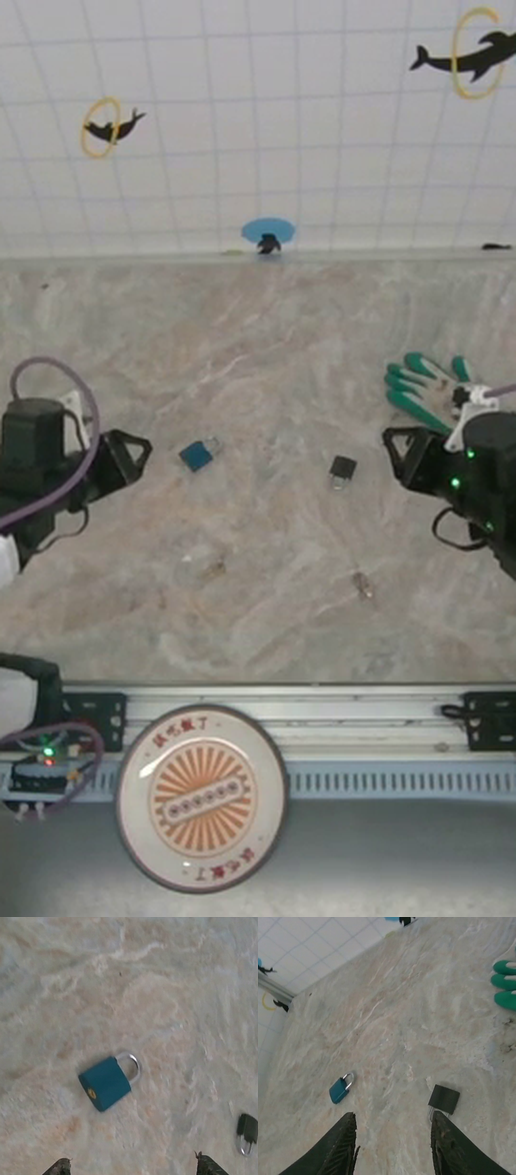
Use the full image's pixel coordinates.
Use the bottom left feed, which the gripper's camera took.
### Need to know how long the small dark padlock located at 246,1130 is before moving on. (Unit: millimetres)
50 millimetres

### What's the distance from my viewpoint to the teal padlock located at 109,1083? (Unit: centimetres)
24 centimetres

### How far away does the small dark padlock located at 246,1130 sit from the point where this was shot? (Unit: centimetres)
34 centimetres

